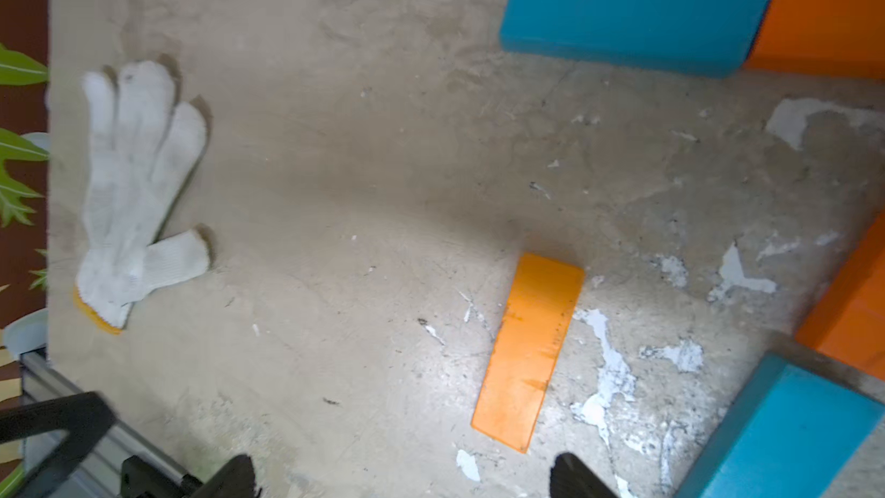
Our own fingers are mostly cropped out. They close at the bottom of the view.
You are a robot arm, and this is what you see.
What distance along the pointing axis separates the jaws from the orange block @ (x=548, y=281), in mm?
Roughly 80 mm
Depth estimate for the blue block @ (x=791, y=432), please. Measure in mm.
Roughly 133 mm
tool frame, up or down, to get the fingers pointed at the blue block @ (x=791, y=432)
Down
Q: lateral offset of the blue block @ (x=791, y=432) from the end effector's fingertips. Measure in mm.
Right: 143 mm
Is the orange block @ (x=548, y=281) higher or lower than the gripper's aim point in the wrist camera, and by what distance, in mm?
Up: 10 mm
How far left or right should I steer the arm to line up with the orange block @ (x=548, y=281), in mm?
Right: 65 mm
